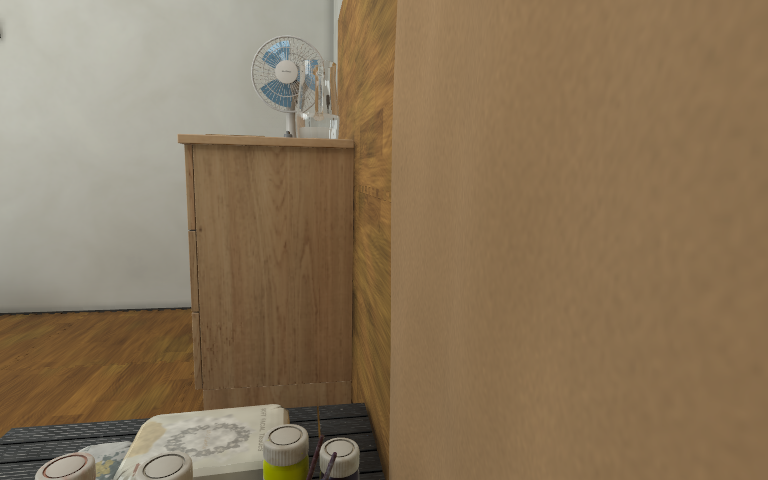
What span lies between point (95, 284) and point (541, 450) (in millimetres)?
2280

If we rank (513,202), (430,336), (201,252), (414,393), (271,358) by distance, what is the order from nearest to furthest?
(513,202) < (430,336) < (414,393) < (201,252) < (271,358)

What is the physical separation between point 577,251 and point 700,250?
0.170 feet

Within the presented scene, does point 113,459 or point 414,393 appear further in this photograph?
point 113,459

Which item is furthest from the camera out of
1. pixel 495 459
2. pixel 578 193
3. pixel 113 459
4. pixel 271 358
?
pixel 271 358

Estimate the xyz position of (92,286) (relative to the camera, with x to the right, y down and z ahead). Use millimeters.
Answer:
(-1312, 209, 2006)

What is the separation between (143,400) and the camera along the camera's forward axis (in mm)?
1239

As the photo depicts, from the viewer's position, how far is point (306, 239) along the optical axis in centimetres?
115.0

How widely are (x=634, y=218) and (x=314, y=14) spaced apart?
2.161 m

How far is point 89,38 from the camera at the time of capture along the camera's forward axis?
1.863 metres

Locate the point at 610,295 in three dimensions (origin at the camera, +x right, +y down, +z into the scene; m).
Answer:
(0.073, 0.018, 0.143)

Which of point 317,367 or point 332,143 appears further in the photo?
point 317,367

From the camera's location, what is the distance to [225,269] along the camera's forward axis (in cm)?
112.5

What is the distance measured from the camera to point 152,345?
1628 mm

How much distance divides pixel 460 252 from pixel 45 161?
223.2 centimetres

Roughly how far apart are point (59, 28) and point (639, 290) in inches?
94.03

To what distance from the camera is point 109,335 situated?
1.718m

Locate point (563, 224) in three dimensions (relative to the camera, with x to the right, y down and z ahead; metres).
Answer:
(0.069, -0.006, 0.171)

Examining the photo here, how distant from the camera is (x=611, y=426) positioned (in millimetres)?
142

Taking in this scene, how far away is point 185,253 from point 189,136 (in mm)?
1142

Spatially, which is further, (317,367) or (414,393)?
(317,367)

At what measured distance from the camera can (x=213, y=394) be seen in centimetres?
116.6

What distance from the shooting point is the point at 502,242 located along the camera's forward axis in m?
0.211
